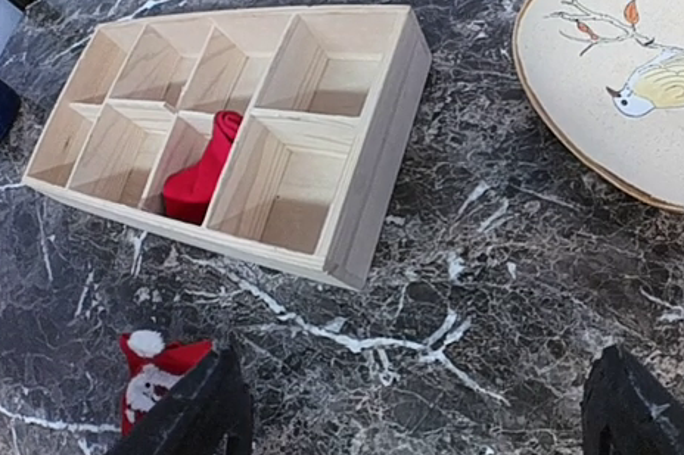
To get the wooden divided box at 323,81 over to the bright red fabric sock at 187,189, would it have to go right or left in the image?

Left.

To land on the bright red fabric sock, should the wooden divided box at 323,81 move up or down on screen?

Down.

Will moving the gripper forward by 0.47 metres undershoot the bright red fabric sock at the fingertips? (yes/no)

No.

